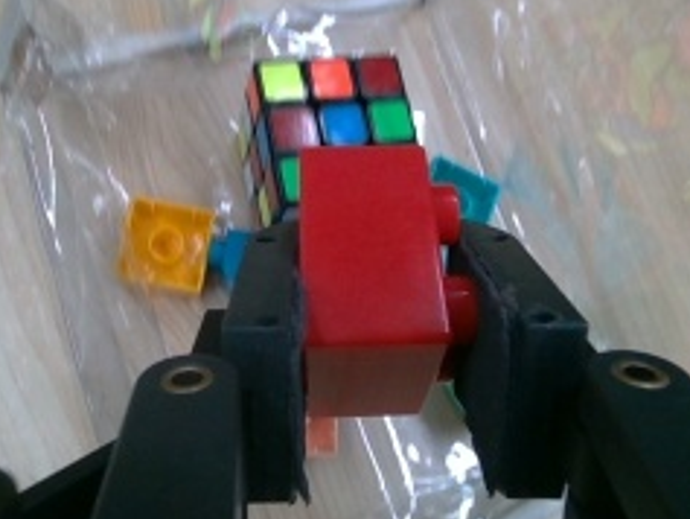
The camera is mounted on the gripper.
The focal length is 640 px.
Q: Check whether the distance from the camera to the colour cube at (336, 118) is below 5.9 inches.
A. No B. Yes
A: A
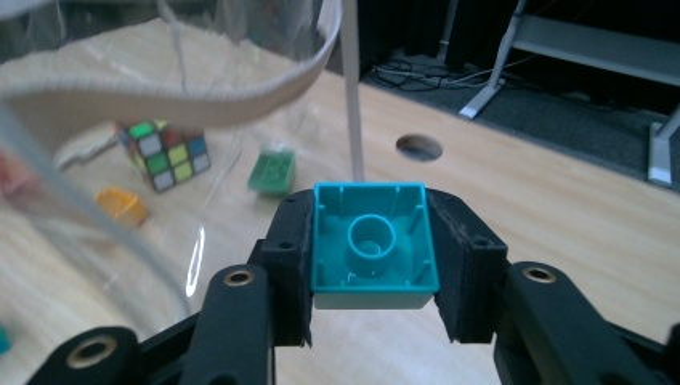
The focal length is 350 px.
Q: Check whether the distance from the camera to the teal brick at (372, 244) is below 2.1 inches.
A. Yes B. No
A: B
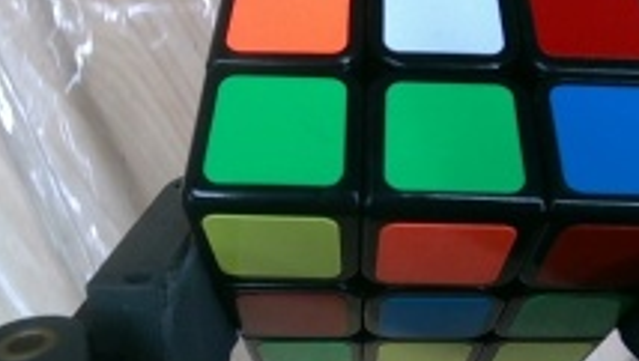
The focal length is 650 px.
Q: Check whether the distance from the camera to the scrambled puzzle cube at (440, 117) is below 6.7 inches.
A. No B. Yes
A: B
